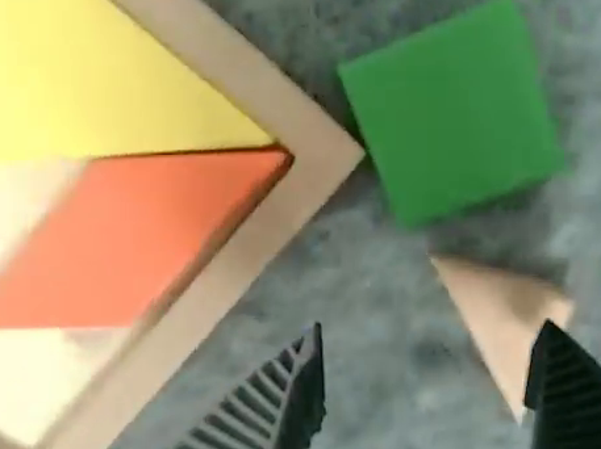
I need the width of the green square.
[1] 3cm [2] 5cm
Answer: [1]
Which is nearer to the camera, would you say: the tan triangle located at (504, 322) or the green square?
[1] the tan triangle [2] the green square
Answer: [2]
